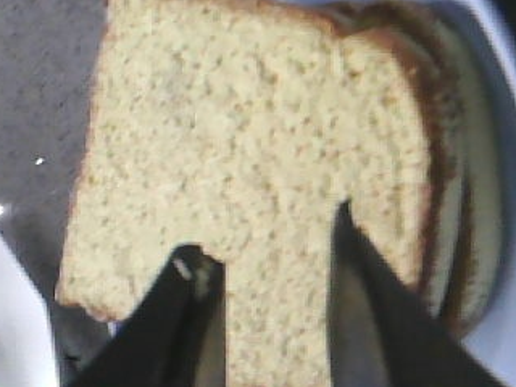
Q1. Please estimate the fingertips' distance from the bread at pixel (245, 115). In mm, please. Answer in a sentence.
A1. From the fingertips, the distance to the bread at pixel (245, 115) comes to 110 millimeters.

